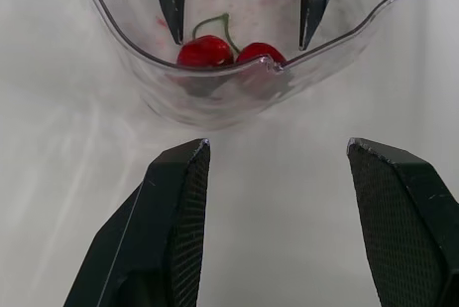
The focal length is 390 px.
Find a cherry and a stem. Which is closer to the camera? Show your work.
Cherry: at (206, 52), depth ≈ 21.7 cm
Stem: at (224, 17), depth ≈ 24.8 cm
Comparison: 21.7 < 24.8
Answer: cherry
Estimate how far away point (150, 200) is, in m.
0.068
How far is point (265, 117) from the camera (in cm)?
22.3
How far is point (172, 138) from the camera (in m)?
0.212
